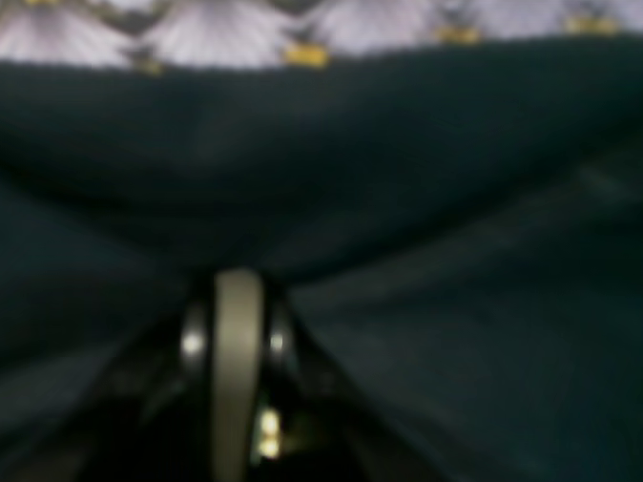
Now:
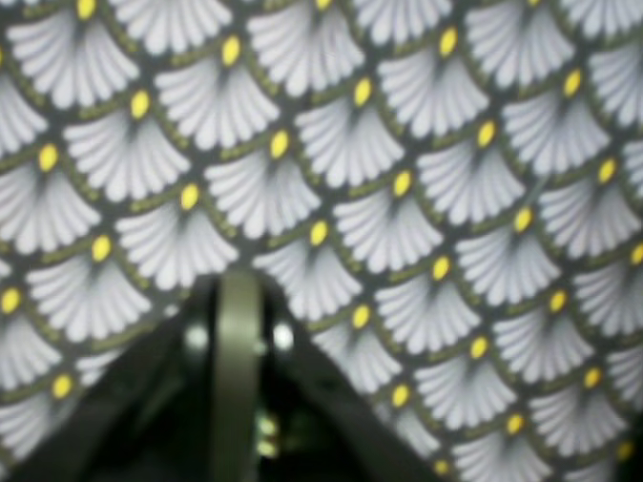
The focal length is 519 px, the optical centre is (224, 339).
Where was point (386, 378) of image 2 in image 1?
out of view
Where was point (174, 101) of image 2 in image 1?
out of view
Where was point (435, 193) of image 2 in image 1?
out of view
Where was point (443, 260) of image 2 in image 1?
out of view
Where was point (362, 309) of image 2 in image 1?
out of view
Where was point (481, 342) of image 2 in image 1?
out of view
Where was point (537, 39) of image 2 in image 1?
out of view
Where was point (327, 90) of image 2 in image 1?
out of view
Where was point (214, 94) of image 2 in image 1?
out of view
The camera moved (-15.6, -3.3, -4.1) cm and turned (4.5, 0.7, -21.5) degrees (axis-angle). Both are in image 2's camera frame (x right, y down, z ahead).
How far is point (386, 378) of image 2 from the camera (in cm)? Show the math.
In image 1: out of view, so can't triangulate
Estimated depth ≈ 15.4 cm
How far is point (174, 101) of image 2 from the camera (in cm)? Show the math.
In image 1: out of view, so can't triangulate
Estimated depth ≈ 13.7 cm
